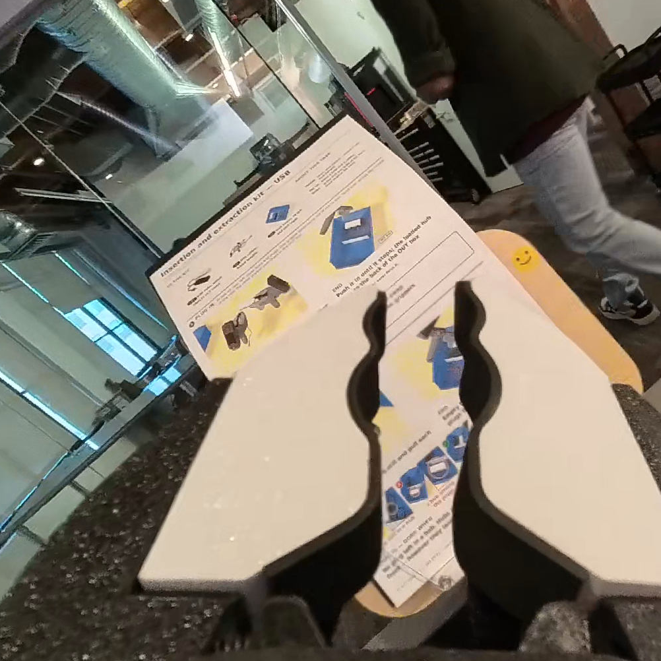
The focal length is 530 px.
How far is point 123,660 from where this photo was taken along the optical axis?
0.061m

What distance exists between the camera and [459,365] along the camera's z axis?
19.00 inches

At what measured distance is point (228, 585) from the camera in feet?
0.216

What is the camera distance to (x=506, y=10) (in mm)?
1239

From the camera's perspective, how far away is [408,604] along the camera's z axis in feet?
1.570

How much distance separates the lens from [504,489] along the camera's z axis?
0.071 m

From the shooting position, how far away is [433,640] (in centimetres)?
60.5

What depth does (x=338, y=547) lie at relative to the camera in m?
0.069

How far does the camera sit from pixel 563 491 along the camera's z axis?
0.069 m
